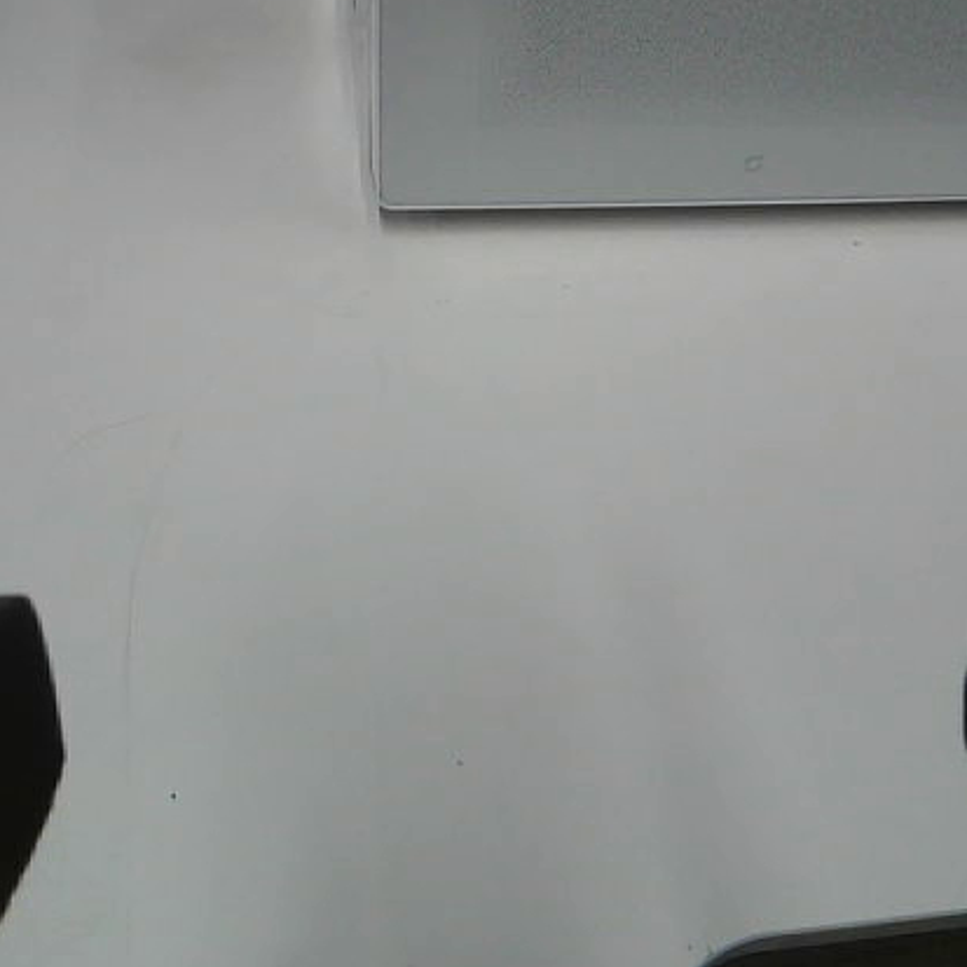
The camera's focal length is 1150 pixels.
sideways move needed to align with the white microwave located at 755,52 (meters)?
0.11 m right to line up with the white microwave located at 755,52.
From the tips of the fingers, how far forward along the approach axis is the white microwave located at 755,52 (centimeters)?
41 cm.
